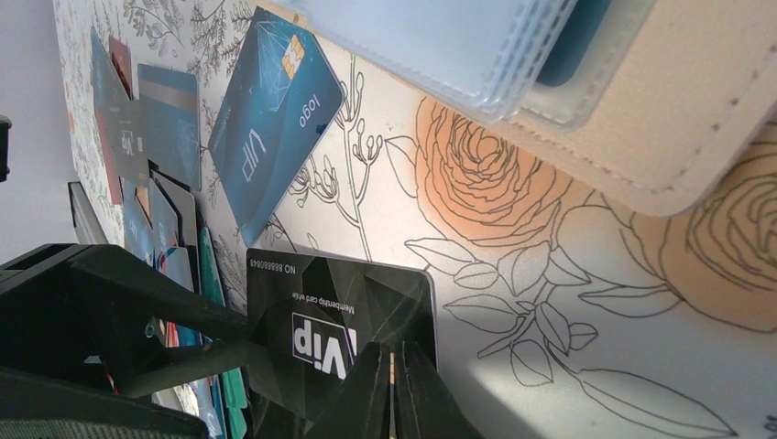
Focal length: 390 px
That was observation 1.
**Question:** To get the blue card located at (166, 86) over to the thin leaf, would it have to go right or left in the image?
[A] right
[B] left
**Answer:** A

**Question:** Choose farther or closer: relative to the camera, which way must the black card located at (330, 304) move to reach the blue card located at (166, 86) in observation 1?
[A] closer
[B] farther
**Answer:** B

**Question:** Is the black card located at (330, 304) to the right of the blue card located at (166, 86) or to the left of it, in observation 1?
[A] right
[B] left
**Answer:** A

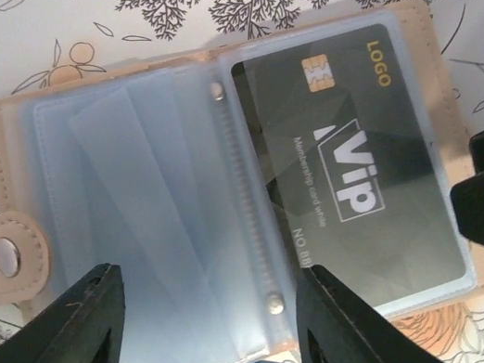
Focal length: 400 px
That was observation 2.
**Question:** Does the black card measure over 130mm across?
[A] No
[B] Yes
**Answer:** A

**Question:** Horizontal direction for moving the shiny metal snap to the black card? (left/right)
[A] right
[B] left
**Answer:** A

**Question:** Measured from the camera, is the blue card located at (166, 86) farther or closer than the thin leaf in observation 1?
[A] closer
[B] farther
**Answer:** B

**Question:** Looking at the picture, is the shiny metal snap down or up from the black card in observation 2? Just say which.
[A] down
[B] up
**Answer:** A

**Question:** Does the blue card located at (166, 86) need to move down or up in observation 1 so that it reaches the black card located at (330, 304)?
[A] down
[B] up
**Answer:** A

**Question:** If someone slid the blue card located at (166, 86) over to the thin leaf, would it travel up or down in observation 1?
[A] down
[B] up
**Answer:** A

